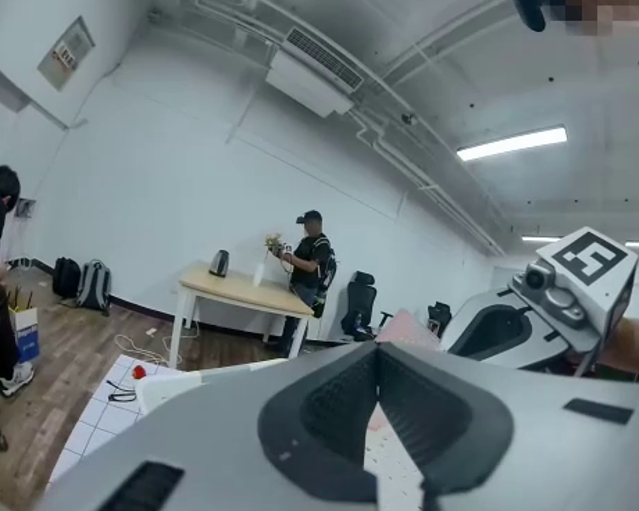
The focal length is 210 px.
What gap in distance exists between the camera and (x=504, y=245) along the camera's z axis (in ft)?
14.258

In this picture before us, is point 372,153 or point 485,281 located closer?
point 372,153

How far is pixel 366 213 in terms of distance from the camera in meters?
2.991

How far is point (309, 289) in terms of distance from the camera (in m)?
2.209

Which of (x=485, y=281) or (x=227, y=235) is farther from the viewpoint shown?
(x=485, y=281)

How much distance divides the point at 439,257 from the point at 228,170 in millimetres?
3903

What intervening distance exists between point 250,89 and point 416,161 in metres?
2.635

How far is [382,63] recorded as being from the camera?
1782 millimetres

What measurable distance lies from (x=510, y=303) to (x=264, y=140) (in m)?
2.756

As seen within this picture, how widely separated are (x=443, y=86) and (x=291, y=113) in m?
1.978

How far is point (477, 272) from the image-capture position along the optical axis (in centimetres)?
452.0

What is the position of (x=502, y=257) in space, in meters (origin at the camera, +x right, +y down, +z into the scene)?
(4.909, 0.127, 4.351)

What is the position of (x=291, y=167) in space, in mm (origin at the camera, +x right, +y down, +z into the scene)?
(-381, -1081, 2515)

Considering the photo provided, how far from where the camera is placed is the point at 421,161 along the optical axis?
3.029 m

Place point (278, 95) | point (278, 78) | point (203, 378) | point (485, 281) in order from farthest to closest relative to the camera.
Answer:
point (485, 281) → point (278, 95) → point (278, 78) → point (203, 378)

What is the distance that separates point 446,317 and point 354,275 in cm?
186.8

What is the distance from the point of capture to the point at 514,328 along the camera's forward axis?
13.4 centimetres

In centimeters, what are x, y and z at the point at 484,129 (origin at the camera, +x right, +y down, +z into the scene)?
(229.5, -185.1, 211.9)

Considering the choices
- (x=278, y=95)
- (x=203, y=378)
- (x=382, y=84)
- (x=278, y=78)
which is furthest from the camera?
(x=278, y=95)

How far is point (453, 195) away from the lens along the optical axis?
11.200ft

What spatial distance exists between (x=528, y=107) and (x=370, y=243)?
2.902 metres

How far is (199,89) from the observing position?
76.83 inches
